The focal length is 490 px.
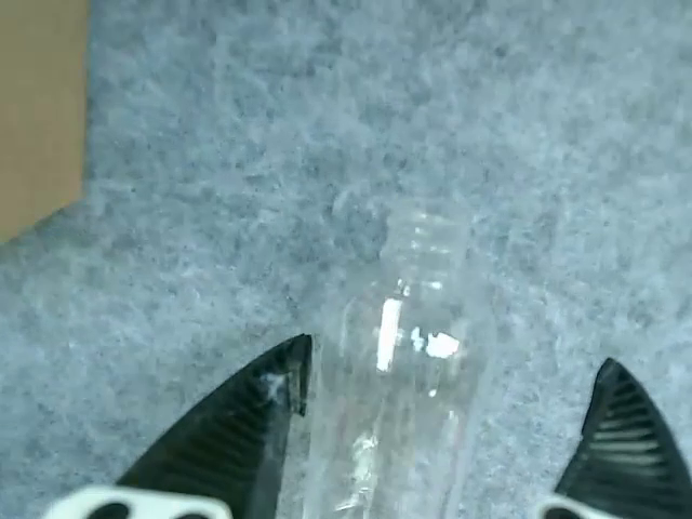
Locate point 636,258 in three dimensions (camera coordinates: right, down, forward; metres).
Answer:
(0.074, 0.000, 0.131)

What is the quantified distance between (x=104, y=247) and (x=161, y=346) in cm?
3.2

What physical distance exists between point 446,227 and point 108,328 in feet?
0.32

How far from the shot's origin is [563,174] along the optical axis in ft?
0.40

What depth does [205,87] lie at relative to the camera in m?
0.12

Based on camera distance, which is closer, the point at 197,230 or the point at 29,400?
the point at 197,230

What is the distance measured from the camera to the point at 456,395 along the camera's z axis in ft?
0.46

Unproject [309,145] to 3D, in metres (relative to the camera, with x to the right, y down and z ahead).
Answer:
(-0.012, -0.028, 0.121)

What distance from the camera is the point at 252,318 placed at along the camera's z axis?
13.8cm

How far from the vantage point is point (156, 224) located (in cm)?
12.8

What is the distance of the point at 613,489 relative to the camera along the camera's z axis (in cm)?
7.7

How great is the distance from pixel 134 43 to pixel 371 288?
0.268 ft

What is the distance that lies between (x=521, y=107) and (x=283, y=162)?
5.9 cm

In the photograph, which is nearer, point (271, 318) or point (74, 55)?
point (74, 55)

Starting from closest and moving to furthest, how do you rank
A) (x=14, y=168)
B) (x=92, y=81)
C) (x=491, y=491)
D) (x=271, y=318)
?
(x=14, y=168)
(x=92, y=81)
(x=271, y=318)
(x=491, y=491)

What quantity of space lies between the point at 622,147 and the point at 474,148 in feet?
0.12

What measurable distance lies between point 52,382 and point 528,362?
141 mm

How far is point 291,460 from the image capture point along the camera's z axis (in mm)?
155

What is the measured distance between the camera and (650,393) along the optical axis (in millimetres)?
146

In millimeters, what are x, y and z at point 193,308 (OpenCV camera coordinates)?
(-46, 14, 137)

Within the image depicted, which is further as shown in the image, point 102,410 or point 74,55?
point 102,410

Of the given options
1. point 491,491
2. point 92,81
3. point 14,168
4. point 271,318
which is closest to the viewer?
point 14,168

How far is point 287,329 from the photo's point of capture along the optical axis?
0.14 meters
